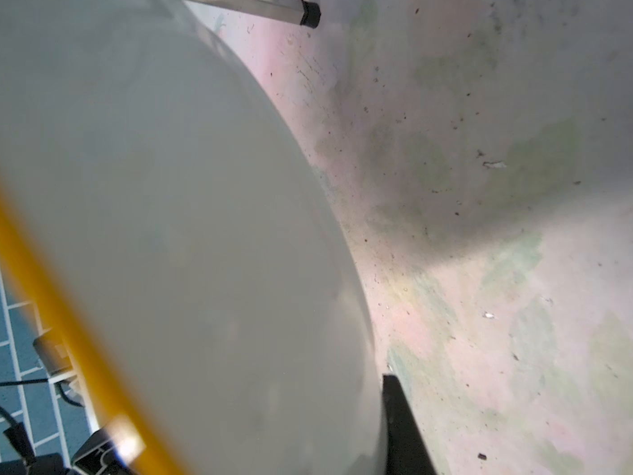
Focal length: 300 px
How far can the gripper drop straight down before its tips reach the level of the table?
About 102 millimetres.

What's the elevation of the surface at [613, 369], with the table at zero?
About 0 millimetres.

